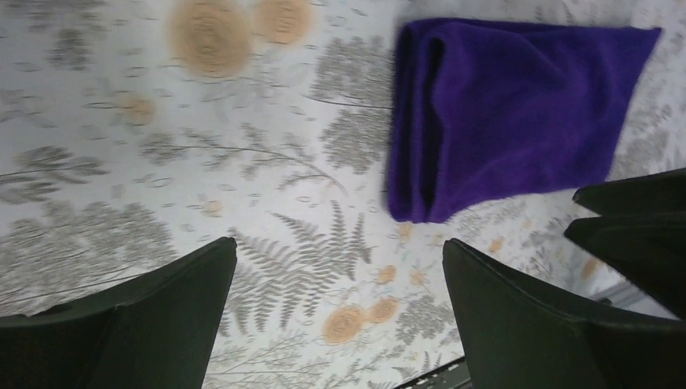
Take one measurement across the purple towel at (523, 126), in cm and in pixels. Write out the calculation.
Physical span ≈ 14.7 cm
Opposite edges: (520, 193), (528, 23)
Span in pixels = √((528 - 520)² + (193 - 23)²) = 170 px
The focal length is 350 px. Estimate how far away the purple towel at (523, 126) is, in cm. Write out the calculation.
Distance = focal length · physical span / span in pixels = 350 · 14.7 / 170 = 30.3 cm
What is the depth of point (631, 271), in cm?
18.4
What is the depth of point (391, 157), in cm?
25.2
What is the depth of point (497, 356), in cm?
9.7
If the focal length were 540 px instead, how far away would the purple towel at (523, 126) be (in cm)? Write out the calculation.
Distance = focal length · physical span / span in pixels = 540 · 14.7 / 170 = 46.7 cm
